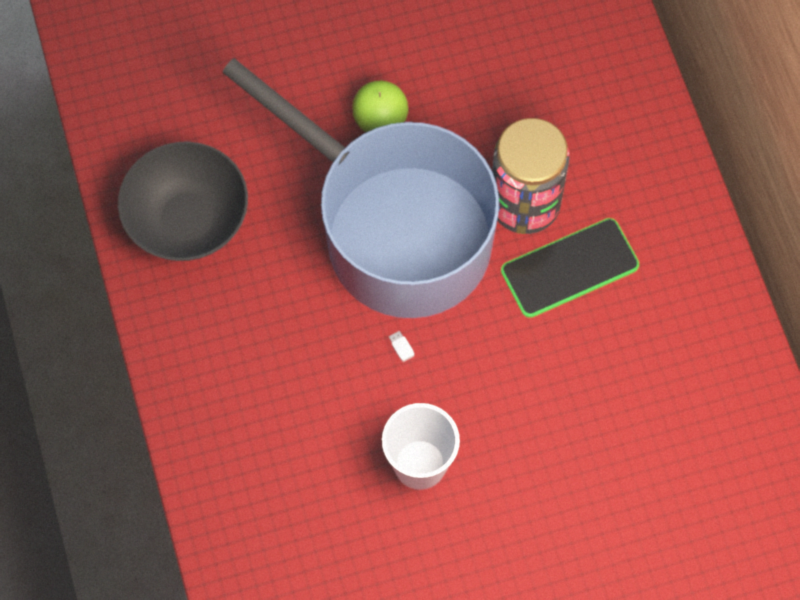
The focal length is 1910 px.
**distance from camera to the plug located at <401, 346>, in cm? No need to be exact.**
Roughly 221 cm from the viewpoint.

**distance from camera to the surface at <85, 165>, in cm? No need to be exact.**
Roughly 230 cm from the viewpoint.

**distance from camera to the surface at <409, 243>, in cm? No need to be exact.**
Roughly 226 cm from the viewpoint.

